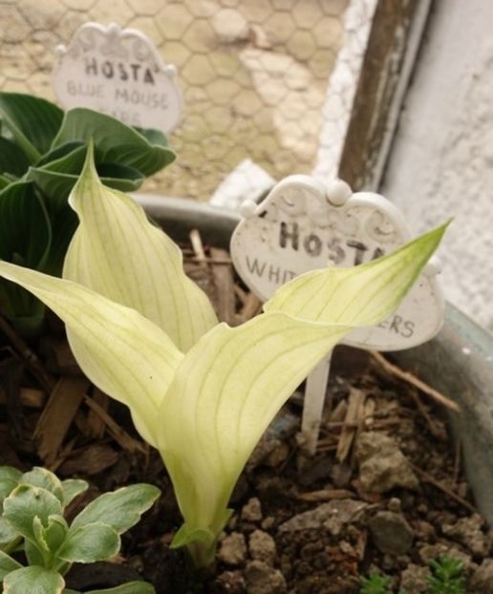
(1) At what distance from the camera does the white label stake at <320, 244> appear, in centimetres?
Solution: roughly 46.2 cm
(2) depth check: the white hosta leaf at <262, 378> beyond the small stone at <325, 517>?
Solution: no
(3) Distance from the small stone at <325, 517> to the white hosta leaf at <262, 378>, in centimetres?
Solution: roughly 12.4 cm
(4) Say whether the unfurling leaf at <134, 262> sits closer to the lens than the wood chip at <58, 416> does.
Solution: yes
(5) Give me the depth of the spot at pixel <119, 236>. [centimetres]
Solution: roughly 43.5 cm
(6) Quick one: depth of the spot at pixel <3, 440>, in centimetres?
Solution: roughly 49.4 cm
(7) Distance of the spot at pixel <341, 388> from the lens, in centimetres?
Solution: roughly 55.3 cm
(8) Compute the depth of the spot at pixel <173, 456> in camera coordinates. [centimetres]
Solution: roughly 42.1 cm
